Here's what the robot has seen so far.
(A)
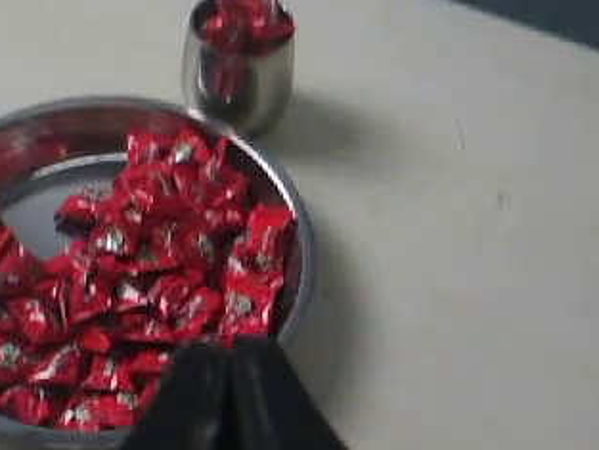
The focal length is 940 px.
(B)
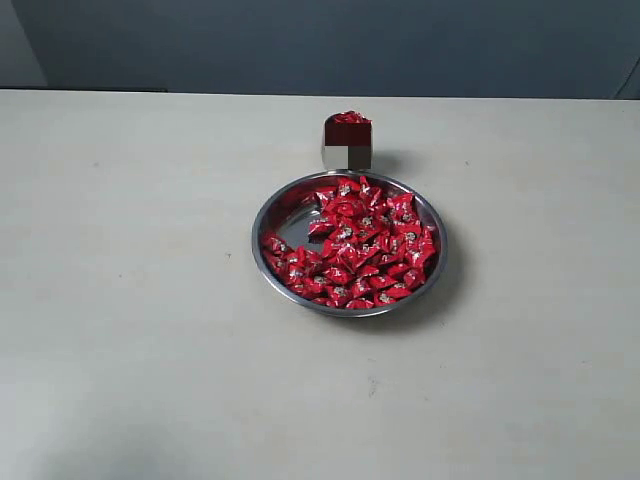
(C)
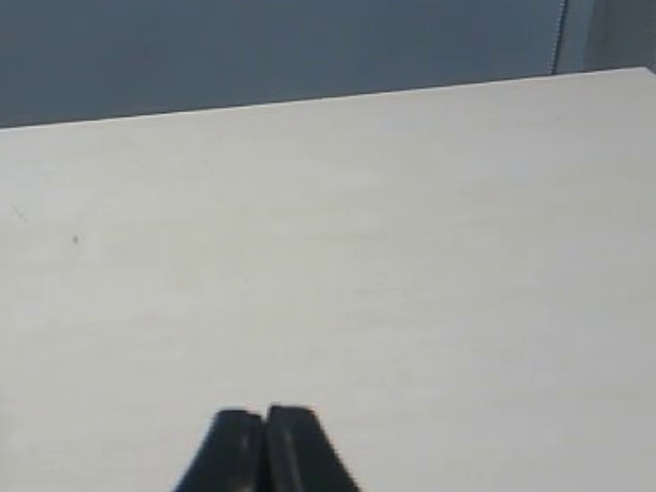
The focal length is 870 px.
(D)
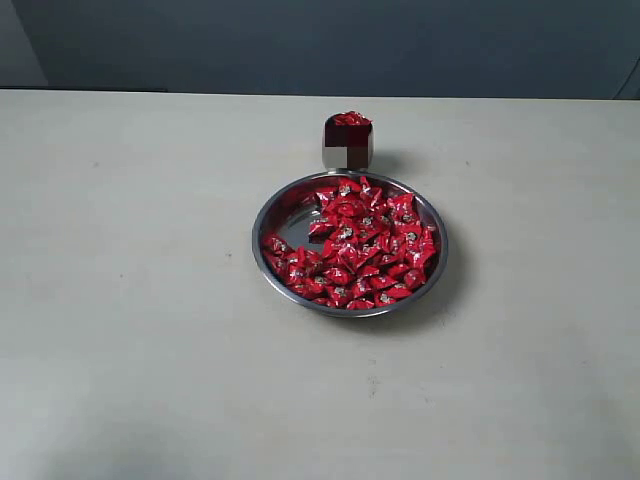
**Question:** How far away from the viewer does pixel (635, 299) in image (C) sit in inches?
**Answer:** About 18.3 inches.

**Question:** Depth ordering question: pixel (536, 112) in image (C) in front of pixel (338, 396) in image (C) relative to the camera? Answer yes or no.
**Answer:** no

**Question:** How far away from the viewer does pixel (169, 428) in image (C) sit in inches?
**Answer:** 15.3 inches.

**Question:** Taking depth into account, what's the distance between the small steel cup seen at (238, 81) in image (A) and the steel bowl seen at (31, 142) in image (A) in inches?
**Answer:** 5.3 inches or so.

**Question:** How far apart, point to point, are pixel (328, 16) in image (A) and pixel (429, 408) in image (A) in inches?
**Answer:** About 12.9 inches, straight-line.

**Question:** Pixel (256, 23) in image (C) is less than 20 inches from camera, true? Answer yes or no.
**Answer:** no

